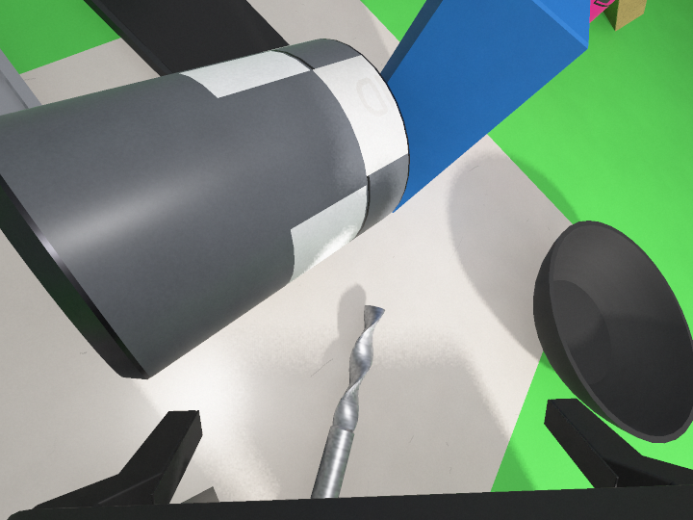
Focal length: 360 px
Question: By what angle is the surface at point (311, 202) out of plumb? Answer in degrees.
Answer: 49

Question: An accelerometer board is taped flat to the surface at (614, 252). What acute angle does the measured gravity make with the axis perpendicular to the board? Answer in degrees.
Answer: 59

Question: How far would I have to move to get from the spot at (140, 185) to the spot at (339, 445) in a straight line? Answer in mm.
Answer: 113

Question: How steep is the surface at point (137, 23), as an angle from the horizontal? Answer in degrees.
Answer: 0

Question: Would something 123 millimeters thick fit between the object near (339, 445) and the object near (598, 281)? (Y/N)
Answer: N.

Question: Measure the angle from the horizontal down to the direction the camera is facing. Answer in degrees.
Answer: 59

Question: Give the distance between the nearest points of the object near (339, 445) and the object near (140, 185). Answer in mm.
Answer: 34

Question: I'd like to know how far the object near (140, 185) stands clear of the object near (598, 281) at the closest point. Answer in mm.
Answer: 94

